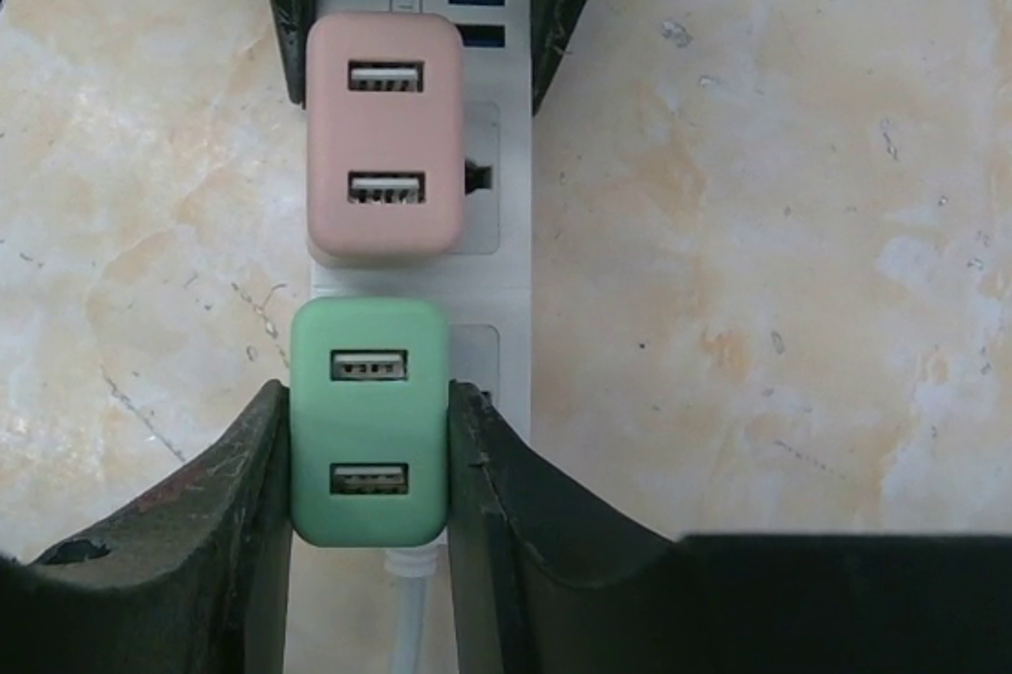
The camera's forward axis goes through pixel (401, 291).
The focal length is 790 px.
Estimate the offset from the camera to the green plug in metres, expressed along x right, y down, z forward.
(-0.005, 0.008, 0.126)
